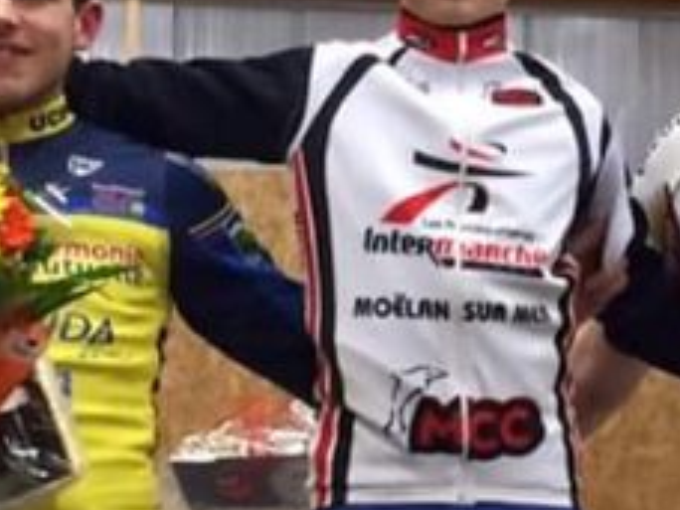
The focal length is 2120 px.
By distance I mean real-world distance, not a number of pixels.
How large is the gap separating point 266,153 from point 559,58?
279cm

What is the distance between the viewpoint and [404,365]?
90.4 inches

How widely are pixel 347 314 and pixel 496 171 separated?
233mm

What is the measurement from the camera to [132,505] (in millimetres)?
2071

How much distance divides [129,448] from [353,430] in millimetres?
294

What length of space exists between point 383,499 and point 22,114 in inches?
21.8

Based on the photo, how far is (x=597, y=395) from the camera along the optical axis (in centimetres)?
256

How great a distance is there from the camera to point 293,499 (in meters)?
4.38

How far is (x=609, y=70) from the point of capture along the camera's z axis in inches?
202

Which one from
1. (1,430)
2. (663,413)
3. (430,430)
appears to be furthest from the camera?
(663,413)

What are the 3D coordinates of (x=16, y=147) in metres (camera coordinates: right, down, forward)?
(-0.33, -0.11, 2.19)

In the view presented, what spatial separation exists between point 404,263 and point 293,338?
15cm

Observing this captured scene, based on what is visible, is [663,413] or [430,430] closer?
[430,430]

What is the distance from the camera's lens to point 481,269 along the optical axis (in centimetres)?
231

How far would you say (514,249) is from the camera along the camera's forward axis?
2326mm

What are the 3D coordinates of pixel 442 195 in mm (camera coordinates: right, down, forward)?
(114, -66, 2350)

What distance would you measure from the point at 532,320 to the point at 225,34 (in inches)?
115

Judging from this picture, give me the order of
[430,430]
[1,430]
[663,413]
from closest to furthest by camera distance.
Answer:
[1,430] → [430,430] → [663,413]

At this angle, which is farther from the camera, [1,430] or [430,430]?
[430,430]

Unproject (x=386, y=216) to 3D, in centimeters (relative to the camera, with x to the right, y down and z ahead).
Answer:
(5, -4, 234)

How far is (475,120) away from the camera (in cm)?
239

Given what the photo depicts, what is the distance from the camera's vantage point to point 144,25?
16.8 ft
